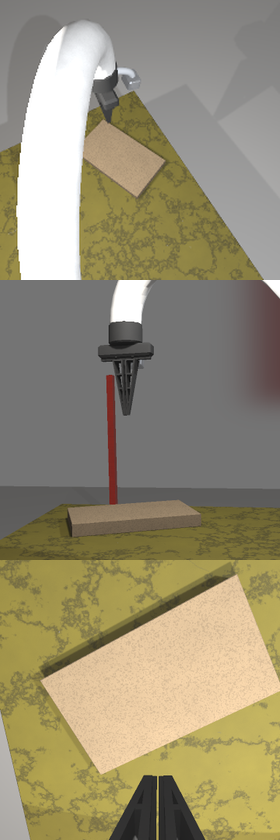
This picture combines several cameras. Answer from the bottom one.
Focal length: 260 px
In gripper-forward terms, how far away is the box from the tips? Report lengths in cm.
Around 19 cm
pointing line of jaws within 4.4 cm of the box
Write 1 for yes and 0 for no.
1
